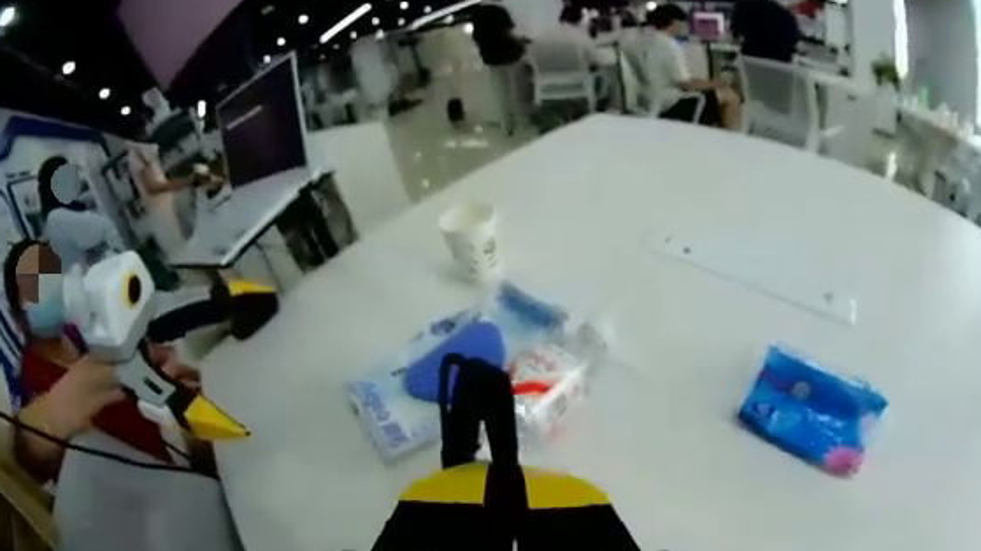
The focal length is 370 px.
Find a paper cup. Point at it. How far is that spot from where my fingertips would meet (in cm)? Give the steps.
Where the fingertips would meet: pixel (533, 455), depth: about 12.8 cm
Paper cup: pixel (467, 239), depth: about 42.2 cm
Ahead = object depth - fingertip depth = 42.2 - 12.8 = 29.4 cm
Right of the fingertips: about -5.2 cm
Down from the fingertips: about -12.9 cm
Distance = sqrt(ahead^2 + right^2 + down^2) = sqrt(29.4^2 + (-5.2)^2 + (-12.9)^2) = 32.5 cm
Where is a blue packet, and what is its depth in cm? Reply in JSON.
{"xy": [809, 423], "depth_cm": 20.7}
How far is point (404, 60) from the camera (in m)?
4.37
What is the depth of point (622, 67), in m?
2.74
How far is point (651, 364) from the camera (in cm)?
31.4
